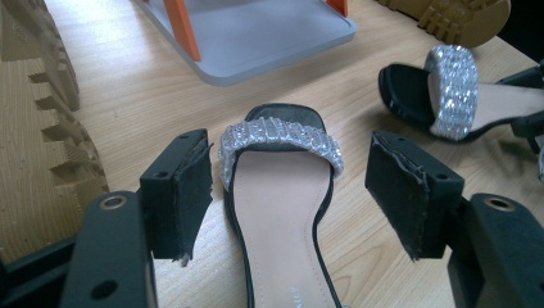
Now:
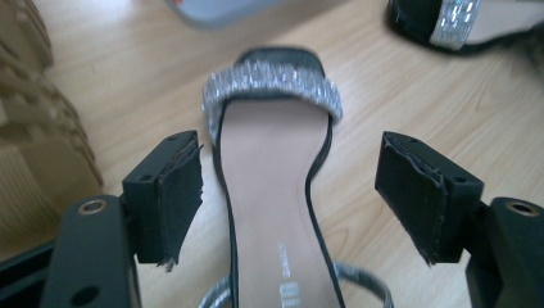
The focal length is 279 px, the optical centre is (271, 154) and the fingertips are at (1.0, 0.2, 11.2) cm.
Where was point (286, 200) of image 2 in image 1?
[296, 244]
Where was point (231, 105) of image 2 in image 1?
[243, 154]
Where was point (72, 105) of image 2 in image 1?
[95, 146]
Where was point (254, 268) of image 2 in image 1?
[270, 305]
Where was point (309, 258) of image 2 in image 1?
[319, 297]
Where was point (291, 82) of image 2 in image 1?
[300, 136]
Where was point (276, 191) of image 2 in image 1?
[286, 235]
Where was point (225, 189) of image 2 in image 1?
[237, 230]
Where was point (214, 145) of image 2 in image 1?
[227, 190]
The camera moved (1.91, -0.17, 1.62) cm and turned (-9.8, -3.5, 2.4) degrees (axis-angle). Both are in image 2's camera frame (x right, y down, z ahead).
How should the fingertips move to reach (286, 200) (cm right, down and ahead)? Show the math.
Same point in image 1: (296, 244)
Lens distortion: small
Corrected for the turn = (296, 244) rotated by (9.8, 3.5, -2.4) degrees = (315, 193)
Disparity in x = 315 − 286 = 29 px
Pixels from centre = 315 − 271 = 44 px
Depth = (focal length × move right − pixels from centre × move ahead) ÷ disparity = (279 × 1.91 − 44 × 1.62) ÷ 29 = (532.89 − 71.28) ÷ 29 = 461.61 ÷ 29 = 15.9 cm
Right of the camera = (x − centre x) × depth ÷ focal length = (286 − 271) × 15.9 ÷ 279 = 0.9 cm
Down from the camera = (y − centre y) × depth ÷ focal length = (200 − 154) × 15.9 ÷ 279 = 2.6 cm
From the fingertips = (right, down, depth) − fingertips = (0.9, 2.6, 15.9) − (1.0, 0.2, 11.2) = (-0.1, 2.4, 4.7) cm
Between the fingers? no
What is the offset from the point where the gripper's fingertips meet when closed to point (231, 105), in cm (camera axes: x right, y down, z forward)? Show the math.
Same point in image 1: (243, 154)
Lens distortion: small
Corrected for the turn = (243, 154) rotated by (9.8, 3.5, -2.4) degrees = (259, 107)
Disparity in x = 259 − 231 = 28 px
Pixels from centre = 259 − 271 = -12 px
Depth = (focal length × move right − pixels from centre × move ahead) ÷ disparity = (279 × 1.91 − (-12) × 1.62) ÷ 28 = (532.89 − (-19.44)) ÷ 28 = 552.33 ÷ 28 = 19.7 cm
Right of the camera = (x − centre x) × depth ÷ focal length = (231 − 271) × 19.7 ÷ 279 = -2.8 cm
Down from the camera = (y − centre y) × depth ÷ focal length = (105 − 154) × 19.7 ÷ 279 = -3.5 cm
From the fingertips = (right, down, depth) − fingertips = (-2.8, -3.5, 19.7) − (1.0, 0.2, 11.2) = (-3.8, -3.7, 8.5) cm
Between the fingers? no
